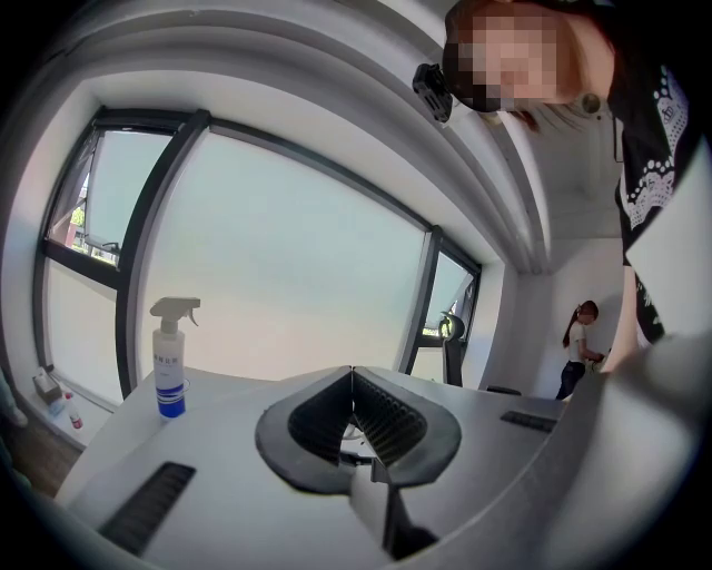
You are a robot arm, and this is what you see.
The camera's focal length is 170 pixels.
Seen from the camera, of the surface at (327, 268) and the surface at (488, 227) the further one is the surface at (488, 227).
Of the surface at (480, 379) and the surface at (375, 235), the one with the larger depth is the surface at (480, 379).
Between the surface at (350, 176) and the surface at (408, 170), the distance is 309 mm.
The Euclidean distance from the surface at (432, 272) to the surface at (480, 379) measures 1205 mm.
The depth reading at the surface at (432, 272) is 1143 mm.
